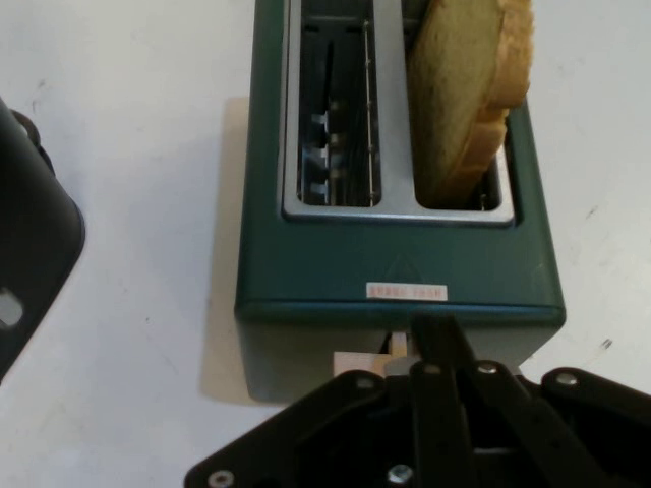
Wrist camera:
The 3D distance between the toaster at (398, 255) and the toast at (473, 92) comes to 7.1 centimeters.
Seen from the camera, the surface at (110, 317) lies at a depth of 38.1 centimeters.
The toaster at (398, 255) lies at roughly 23.5 centimeters from the camera.
